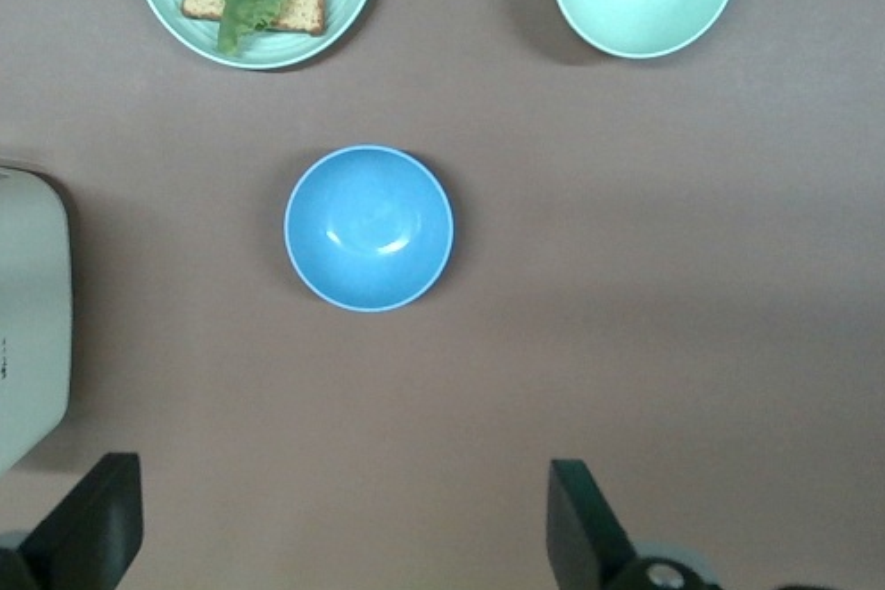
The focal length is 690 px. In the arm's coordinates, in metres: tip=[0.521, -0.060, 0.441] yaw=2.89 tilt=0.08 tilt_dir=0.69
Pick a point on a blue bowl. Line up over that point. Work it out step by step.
Blue bowl: at (370, 227)
Spot straight below the gripper: (402, 229)
Error right in the picture ≈ -0.028 m
Error up in the picture ≈ 0.002 m
Picture right, in the arm's axes = (cos(yaw), sin(yaw)) = (cos(2.89), sin(2.89)) = (-0.969, 0.249)
Picture up, in the arm's axes = (-sin(yaw), cos(yaw)) = (-0.249, -0.969)
Move = error right × picture right + error up × picture up = -0.028 × (-0.969, 0.249) + 0.002 × (-0.249, -0.969) = (0.027, -0.009) m
Goal = tip + move = (0.521, -0.060) + (0.027, -0.009) = (0.548, -0.069) m
Length of the move = √(0.027² + (-0.009)²) = 0.028 m
Lined up before the move (within 0.02 m)? 0.028 ≥ 0.02, so no
